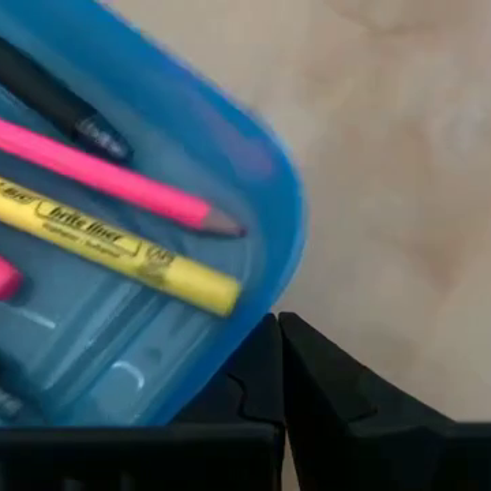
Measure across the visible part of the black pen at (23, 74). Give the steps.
Real size ≈ 1.0 cm
Edge pixels: (11, 90), (34, 62)
Size in pixels = √((34 - 11)² + (90 - 62)²) = 36 px
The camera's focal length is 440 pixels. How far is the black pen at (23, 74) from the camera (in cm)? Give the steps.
Depth = focal length × real size / size in pixels = 440 × 1.0 / 36 = 12.2 cm
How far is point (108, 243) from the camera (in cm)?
10.4
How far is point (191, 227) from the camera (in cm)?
10.9
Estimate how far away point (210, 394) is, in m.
0.066
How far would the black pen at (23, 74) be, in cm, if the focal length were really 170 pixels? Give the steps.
Depth = focal length × real size / size in pixels = 170 × 1.0 / 36 = 4.7 cm
